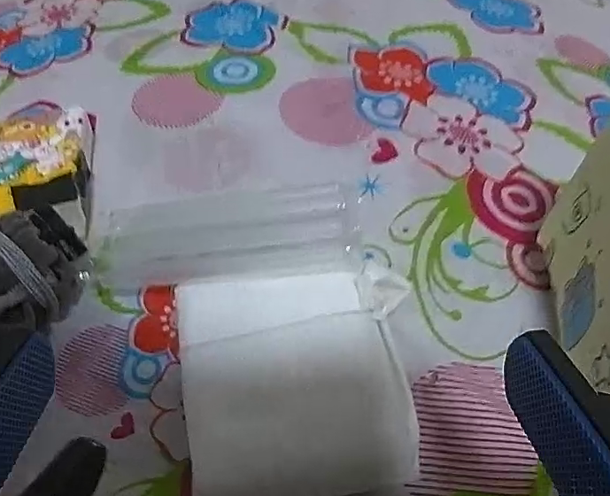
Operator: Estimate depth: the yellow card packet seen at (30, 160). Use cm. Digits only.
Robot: 23.0
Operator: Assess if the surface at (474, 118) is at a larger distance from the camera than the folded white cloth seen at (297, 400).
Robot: yes
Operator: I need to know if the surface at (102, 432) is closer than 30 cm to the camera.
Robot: yes
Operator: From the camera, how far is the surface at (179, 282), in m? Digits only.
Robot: 0.202
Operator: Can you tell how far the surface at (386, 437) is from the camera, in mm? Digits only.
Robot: 163
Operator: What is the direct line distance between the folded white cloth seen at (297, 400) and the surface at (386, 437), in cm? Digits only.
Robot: 3.0
